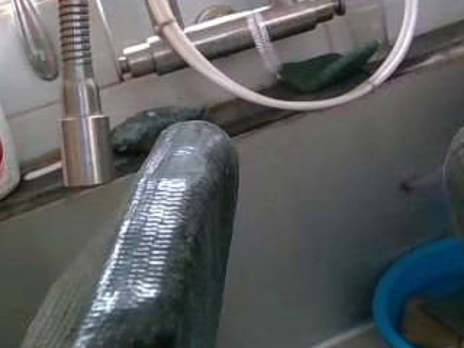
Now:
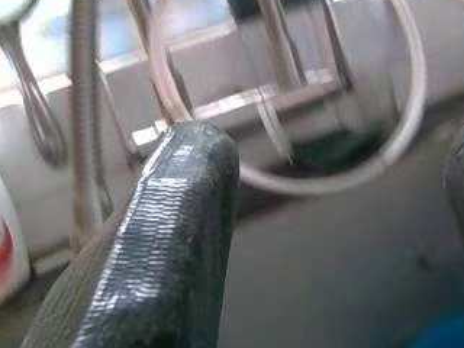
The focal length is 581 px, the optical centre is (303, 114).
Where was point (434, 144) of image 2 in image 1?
[422, 70]
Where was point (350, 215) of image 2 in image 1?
[336, 135]
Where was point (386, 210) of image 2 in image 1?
[372, 133]
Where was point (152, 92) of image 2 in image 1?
[145, 7]
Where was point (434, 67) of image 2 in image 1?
out of view
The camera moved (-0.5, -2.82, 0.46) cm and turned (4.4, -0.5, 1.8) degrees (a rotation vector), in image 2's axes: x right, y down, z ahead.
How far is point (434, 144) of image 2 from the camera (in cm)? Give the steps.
In image 1: (422, 70)
Lens distortion: small
With the camera's turn undone = (422, 70) rotated by (-4.4, 0.5, -1.8) degrees = (426, 111)
Shift in y = 111 - 144 = -33 px
Pixels from centre = 111 - 114 = -3 px
Depth = (focal length · move down - pixels from centre · move ahead) / shift = (581 · (-2.82) - (-3) · 0.46) / (-33) = (-1638.42 - (-1.38)) / (-33) = -1637.04 / (-33) = 49.6 cm
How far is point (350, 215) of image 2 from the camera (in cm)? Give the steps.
In image 1: (336, 135)
Lens distortion: small
With the camera's turn undone = (336, 135) rotated by (-4.4, 0.5, -1.8) degrees = (343, 179)
Shift in y = 179 - 215 = -36 px
Pixels from centre = 179 - 114 = 65 px
Depth = (focal length · move down - pixels from centre · move ahead) / shift = (581 · (-2.82) - 65 · 0.46) / (-36) = (-1638.42 - 29.9) / (-36) = -1668.32 / (-36) = 46.3 cm
